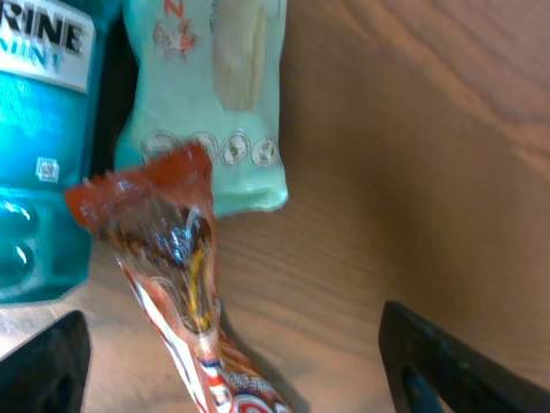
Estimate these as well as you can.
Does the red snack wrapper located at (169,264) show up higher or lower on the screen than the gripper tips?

Higher.

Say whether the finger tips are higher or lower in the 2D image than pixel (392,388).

Higher.

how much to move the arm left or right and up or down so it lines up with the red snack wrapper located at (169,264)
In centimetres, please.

1.9 left; 0.3 up

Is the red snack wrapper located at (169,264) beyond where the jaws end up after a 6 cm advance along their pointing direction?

No.

